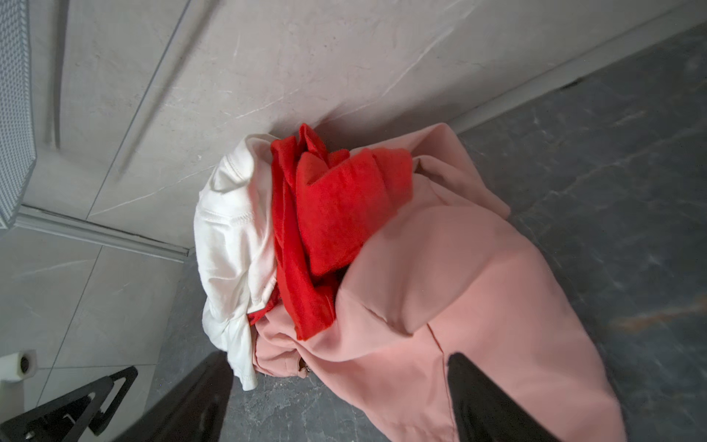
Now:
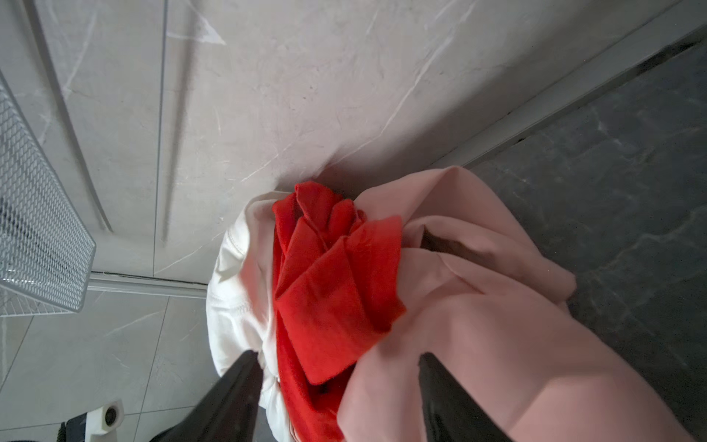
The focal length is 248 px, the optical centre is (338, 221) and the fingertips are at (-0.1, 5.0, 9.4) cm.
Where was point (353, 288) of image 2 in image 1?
[378, 178]
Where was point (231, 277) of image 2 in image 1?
[238, 188]
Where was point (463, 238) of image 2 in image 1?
[444, 172]
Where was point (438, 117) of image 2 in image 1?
[425, 96]
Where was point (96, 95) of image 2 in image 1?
out of view
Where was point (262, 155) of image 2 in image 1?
[267, 95]
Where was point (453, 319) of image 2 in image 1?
[436, 219]
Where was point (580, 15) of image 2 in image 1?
[535, 40]
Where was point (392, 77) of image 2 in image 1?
[401, 49]
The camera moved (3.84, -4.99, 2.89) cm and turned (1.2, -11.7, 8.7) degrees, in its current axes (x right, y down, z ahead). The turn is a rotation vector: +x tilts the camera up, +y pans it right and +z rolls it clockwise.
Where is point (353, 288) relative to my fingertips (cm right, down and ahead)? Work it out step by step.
In image 1: (378, 178)
Lens distortion: small
With the camera's turn undone = (378, 178) rotated by (-1.2, 11.7, -8.7) degrees = (425, 171)
Shift in y = 171 - 288 = -117 px
Pixels from centre = 171 - 221 = -50 px
Depth = (focal length * move down - pixels from centre * move ahead) / shift = (248 * (-4.99) - (-50) * 2.89) / (-117) = (-1237.52 - (-144.5)) / (-117) = -1093.02 / (-117) = 9.3 cm
Right of the camera: about 0.5 cm
Down from the camera: about 2.4 cm
Offset = (right, down, depth) - fingertips = (0.5, 2.4, 9.3) - (-0.1, 5.0, 9.4) = (0.6, -2.6, -0.1) cm
Between the fingers? no
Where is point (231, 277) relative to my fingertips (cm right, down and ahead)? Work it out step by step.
In image 1: (238, 188)
Lens distortion: small, but non-square pixels can throw off triangulation
Depth by eye: about 18.5 cm
Right of the camera: about -8.0 cm
Down from the camera: about 3.9 cm
Offset = (right, down, depth) - fingertips = (-8.0, 3.9, 18.5) - (-0.1, 5.0, 9.4) = (-7.9, -1.1, 9.1) cm
Between the fingers? no
